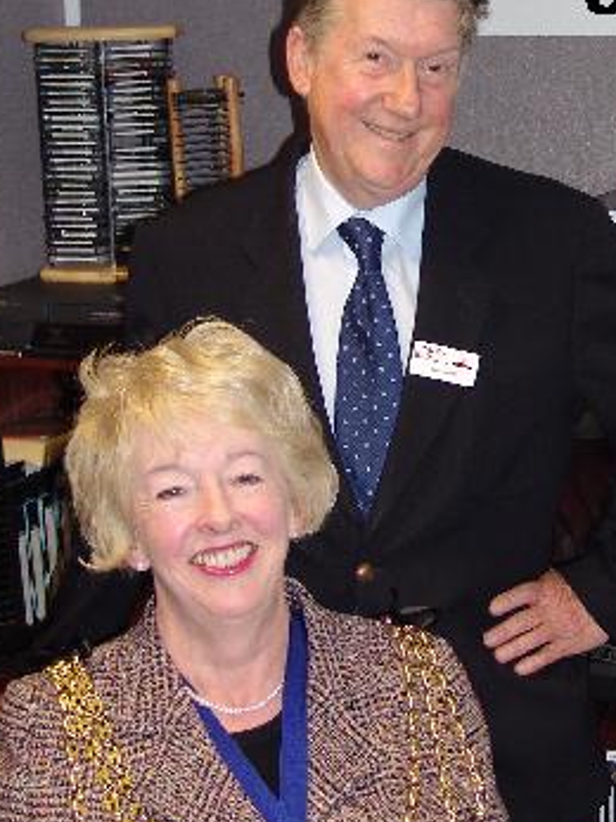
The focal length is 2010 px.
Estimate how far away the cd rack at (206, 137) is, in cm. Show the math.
Opposite edges: (174, 78), (181, 199)
Physical span ≈ 19.6 cm
Span in pixels = √((181 - 174)² + (199 - 78)²) = 121 px
Depth = focal length · physical span / span in pixels = 2010 · 19.6 / 121 = 325.6 cm
